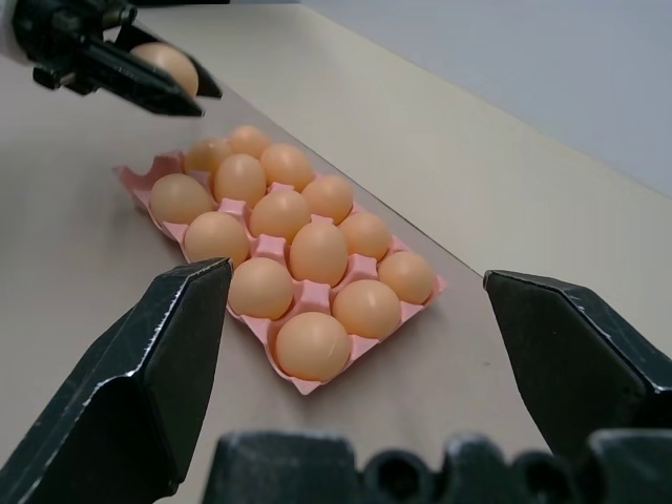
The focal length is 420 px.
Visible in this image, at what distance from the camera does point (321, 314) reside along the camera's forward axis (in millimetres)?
235

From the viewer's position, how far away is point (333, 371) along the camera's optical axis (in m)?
0.22

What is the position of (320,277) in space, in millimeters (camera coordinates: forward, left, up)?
(269, 6, -17)

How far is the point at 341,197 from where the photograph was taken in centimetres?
32.2

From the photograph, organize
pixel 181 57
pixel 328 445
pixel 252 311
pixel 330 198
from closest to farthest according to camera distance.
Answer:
pixel 328 445
pixel 252 311
pixel 181 57
pixel 330 198

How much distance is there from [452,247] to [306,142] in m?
0.20

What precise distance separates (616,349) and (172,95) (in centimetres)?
27.4

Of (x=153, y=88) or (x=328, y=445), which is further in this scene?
(x=153, y=88)

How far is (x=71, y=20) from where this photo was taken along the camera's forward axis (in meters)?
0.22

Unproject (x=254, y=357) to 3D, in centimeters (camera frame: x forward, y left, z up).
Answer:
(25.2, 4.6, -6.5)

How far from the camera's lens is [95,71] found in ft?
0.75

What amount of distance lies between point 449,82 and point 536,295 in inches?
27.37

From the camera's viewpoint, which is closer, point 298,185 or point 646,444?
point 646,444

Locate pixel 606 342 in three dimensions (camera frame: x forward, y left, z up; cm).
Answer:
(6.3, -4.2, -1.4)

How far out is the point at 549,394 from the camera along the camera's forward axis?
7.5cm

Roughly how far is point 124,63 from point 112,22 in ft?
0.14

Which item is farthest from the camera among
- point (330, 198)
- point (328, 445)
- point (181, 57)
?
point (330, 198)

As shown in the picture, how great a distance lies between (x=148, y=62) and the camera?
23.5 cm

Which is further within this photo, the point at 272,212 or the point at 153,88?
the point at 272,212

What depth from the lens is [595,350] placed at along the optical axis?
0.211 feet

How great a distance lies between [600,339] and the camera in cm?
6.4

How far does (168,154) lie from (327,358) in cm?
21.9

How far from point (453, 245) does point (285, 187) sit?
0.16 m
